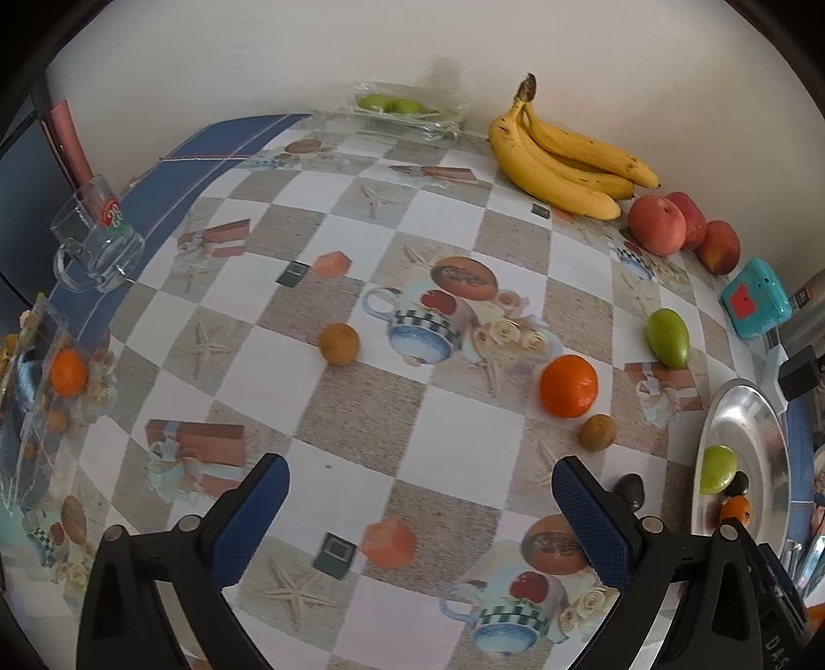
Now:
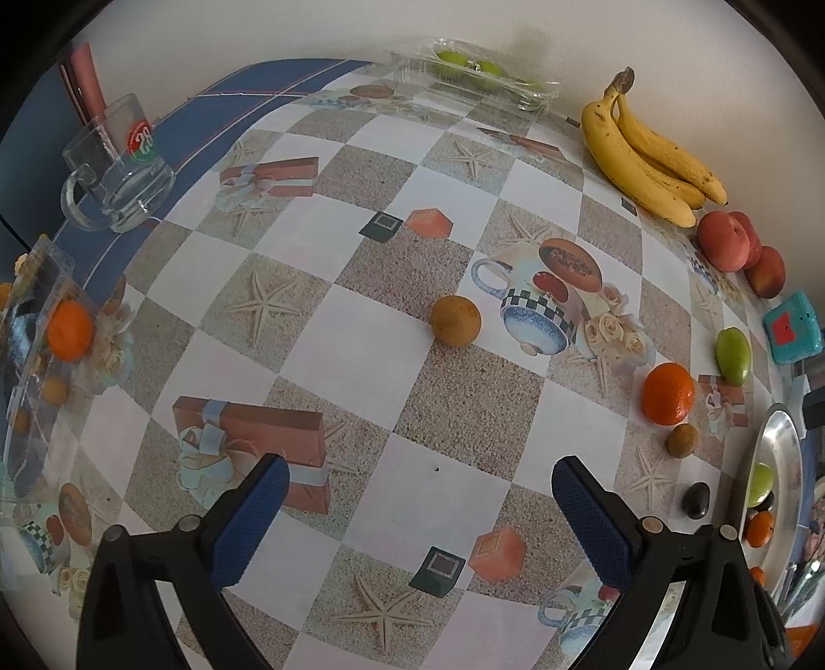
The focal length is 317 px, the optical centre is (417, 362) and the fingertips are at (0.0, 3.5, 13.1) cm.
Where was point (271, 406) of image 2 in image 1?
[210, 423]
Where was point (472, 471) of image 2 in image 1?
[358, 468]
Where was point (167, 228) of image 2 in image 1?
[139, 288]
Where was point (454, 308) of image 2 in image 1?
[330, 334]
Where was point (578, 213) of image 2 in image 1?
[477, 228]
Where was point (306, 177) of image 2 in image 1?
[240, 238]
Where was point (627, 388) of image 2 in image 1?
[524, 386]
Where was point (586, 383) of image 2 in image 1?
[473, 386]
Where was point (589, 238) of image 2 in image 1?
[486, 250]
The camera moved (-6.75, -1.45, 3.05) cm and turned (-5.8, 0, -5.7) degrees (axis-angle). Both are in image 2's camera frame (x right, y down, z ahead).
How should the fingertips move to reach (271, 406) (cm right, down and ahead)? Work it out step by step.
Match in image 1: (210, 423)
Lens distortion: too large to triangulate
Depth ≈ 15.1 cm
Right of the camera ≈ -7.6 cm
Down from the camera ≈ 2.3 cm
From the fingertips = (right, down, depth) − fingertips = (-7.6, 2.3, 15.1) − (0.0, 3.5, 13.1) = (-7.6, -1.2, 2.0) cm
Would closing now pinch that exact spot? no
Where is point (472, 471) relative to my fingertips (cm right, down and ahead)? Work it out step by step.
Match in image 1: (358, 468)
Lens distortion: small
With the camera's turn undone = (358, 468) rotated by (5.8, 0, 5.7) degrees = (351, 427)
Shift in x = 351 − 472 = -121 px
Pixels from centre = 351 − 417 = -66 px
Depth = (focal length × move right − pixels from centre × move ahead) ÷ shift = (317 × (-6.75) − (-66) × 3.05) ÷ (-121) = (-2139.75 − (-201.3)) ÷ (-121) = -1938.45 ÷ (-121) = 16.0 cm
Right of the camera ≈ 2.9 cm
Down from the camera ≈ 5.8 cm
From the fingertips = (right, down, depth) − fingertips = (2.9, 5.8, 16.0) − (0.0, 3.5, 13.1) = (2.9, 2.3, 2.9) cm
Would closing now pinch that exact spot? no
